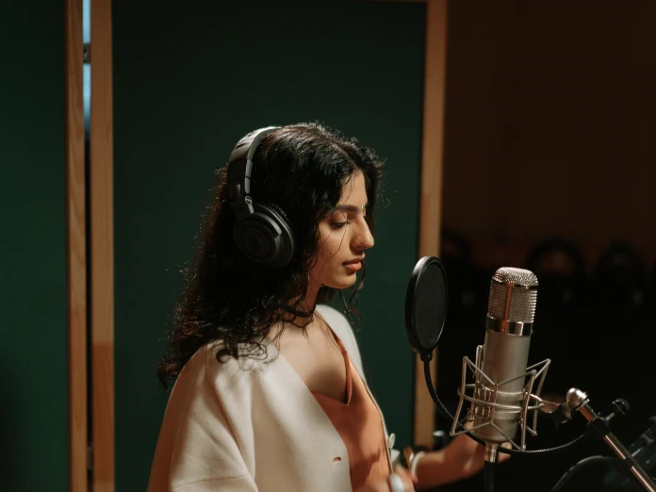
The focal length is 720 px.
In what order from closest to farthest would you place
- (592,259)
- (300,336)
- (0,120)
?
(300,336), (0,120), (592,259)

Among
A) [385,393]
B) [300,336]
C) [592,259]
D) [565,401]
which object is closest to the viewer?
[565,401]

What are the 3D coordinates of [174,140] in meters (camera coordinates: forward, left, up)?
(1.69, 0.36, 0.24)

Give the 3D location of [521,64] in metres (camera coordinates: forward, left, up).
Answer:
(3.28, -0.88, 0.83)

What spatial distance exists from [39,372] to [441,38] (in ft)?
4.08

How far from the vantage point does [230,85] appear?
1687 millimetres

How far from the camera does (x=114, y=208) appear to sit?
168 centimetres

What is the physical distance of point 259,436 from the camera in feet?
3.53

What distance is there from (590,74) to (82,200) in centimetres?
241

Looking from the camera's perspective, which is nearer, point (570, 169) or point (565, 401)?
point (565, 401)

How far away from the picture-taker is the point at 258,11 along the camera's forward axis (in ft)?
5.51

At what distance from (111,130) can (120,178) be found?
11cm

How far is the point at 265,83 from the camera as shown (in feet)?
5.58

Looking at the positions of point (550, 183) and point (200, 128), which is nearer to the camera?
point (200, 128)

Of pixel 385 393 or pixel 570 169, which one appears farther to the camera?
pixel 570 169

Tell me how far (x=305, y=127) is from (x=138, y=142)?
62 centimetres

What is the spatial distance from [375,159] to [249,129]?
0.55 metres

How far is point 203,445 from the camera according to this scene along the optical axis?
1.04m

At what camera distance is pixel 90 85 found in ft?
5.29

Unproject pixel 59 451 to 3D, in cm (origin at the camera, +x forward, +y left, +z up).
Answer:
(171, 63, -49)

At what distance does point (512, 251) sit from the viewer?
10.8 feet

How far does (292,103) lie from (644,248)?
2.01 metres

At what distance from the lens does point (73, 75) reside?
159cm
